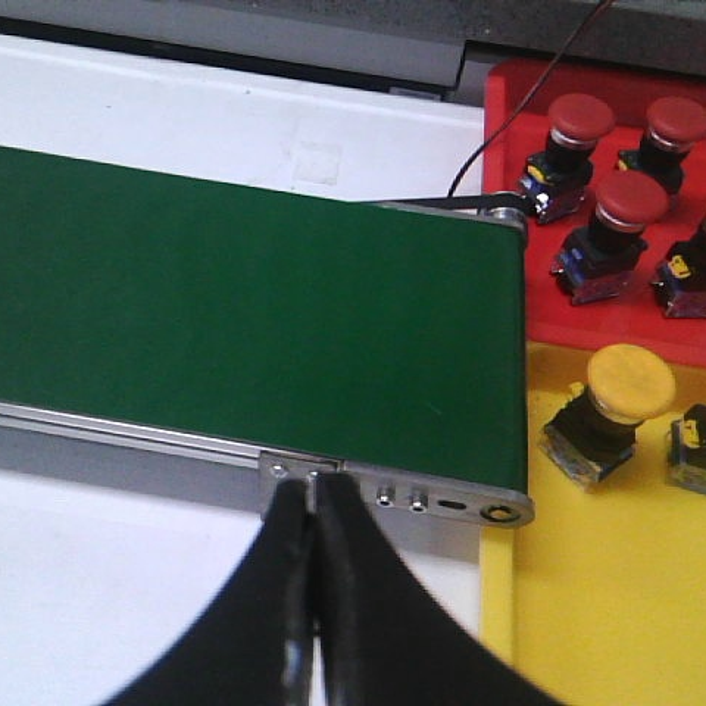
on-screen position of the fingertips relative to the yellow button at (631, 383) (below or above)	below
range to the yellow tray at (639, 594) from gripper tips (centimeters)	27.5
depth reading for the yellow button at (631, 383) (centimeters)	31.4
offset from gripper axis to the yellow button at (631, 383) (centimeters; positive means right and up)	13.8, -5.8
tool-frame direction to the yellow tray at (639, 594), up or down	down
